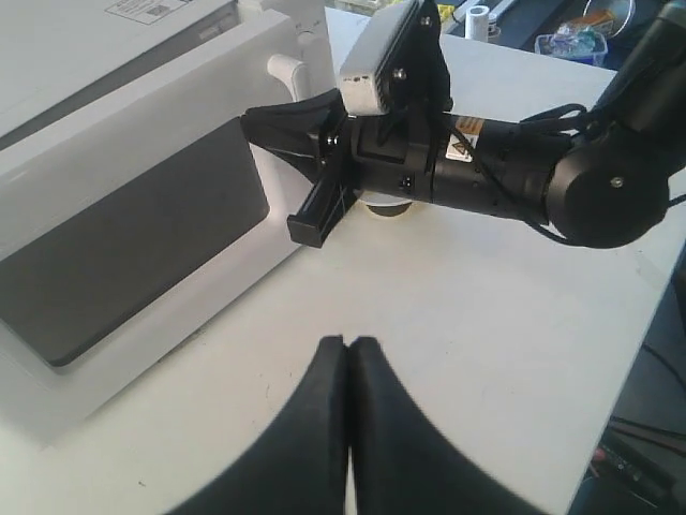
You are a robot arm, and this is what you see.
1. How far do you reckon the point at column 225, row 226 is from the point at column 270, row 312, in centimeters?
Roughly 10.5 centimeters in a straight line.
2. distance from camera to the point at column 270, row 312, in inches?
21.6 inches from the camera.
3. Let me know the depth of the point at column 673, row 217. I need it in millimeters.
It's 558 millimeters away.
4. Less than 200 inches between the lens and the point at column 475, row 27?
Yes
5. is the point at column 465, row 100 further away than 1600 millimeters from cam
No
